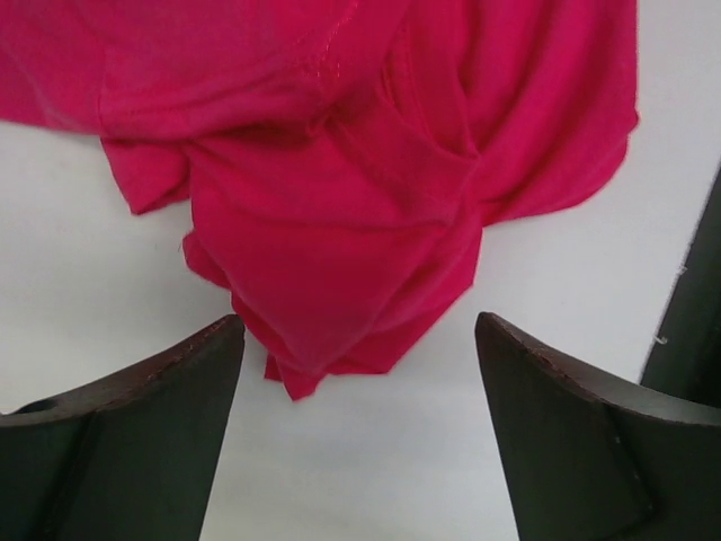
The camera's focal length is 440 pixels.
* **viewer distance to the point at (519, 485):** 0.111 meters
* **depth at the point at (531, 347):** 0.109 meters
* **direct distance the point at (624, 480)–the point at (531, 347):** 0.045 meters
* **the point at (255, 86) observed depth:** 0.165 meters
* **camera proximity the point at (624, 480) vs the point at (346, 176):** The point at (624, 480)
